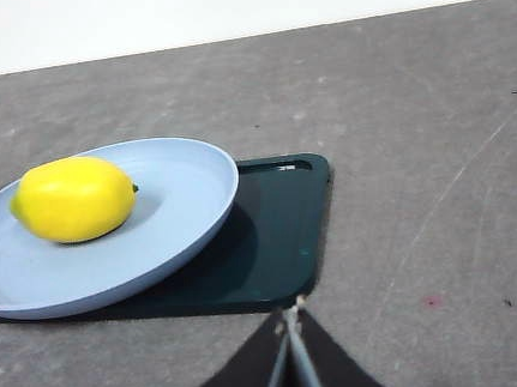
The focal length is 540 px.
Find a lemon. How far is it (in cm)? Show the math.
Position in the image: (70, 200)
Endpoints: (64, 158), (82, 240)
Apparent size = √((82 − 64)² + (240 − 158)²) = 84 px
Actual size ≈ 5.6 cm
Depth = focal length × actual size / apparent size = 540 × 5.6 / 84 = 36.0 cm
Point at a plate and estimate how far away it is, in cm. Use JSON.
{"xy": [11, 273], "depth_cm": 35.3}
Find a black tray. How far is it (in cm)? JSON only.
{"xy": [259, 261], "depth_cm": 33.3}
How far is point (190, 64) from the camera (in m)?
0.695
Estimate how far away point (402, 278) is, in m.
0.304
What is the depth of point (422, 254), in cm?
31.7
